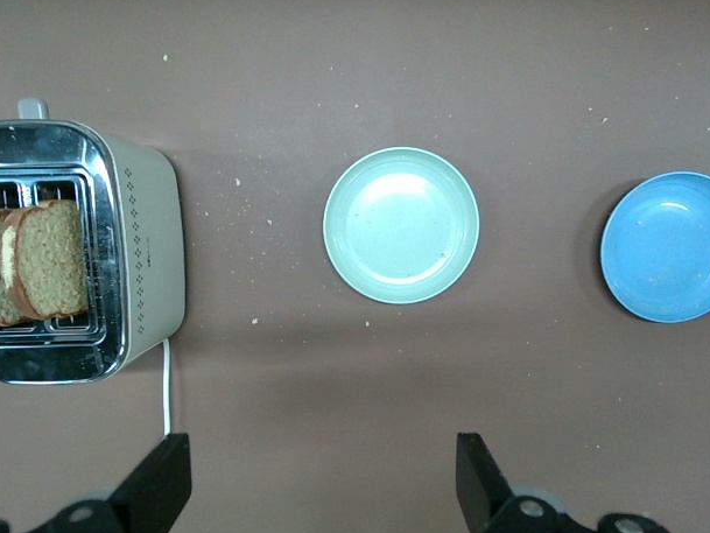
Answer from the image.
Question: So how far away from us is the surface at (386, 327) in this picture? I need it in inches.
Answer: about 24.3 in

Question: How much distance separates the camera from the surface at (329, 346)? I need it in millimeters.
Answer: about 619 mm

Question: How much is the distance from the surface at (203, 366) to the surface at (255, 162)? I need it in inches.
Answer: about 11.3 in

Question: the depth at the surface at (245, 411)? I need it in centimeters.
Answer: about 62.7 cm

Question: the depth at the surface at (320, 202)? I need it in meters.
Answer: about 0.597 m

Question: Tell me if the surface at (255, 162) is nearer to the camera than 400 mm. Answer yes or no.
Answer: no

